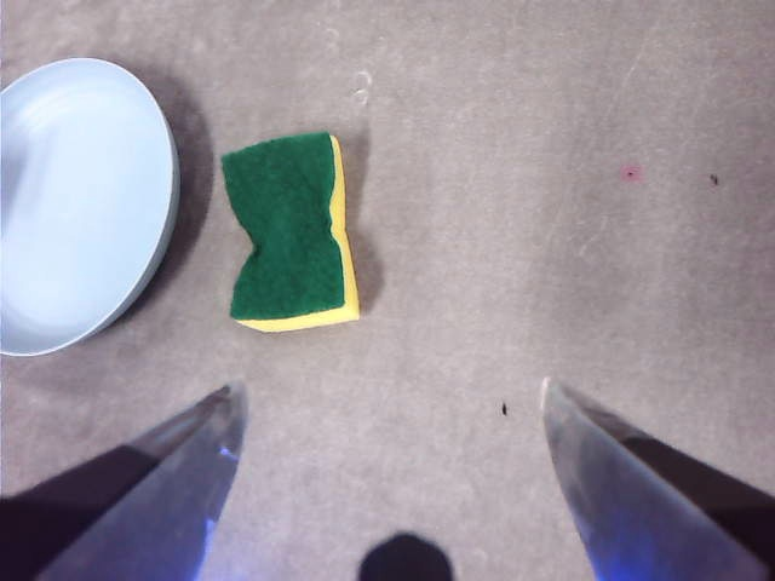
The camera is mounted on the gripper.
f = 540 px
In the frame, is the sponge left or right of the gripper jaws?
left
On the screen, to get to the plate at x=90, y=156, which vertical direction does the sponge need to take?
up
Which side of the image would the sponge move toward on its way to the plate at x=90, y=156, the left or the right?
left
Is 100 millimeters of forward travel too little to carry the fingertips to the point where they line up with the plate at x=90, y=156?
yes
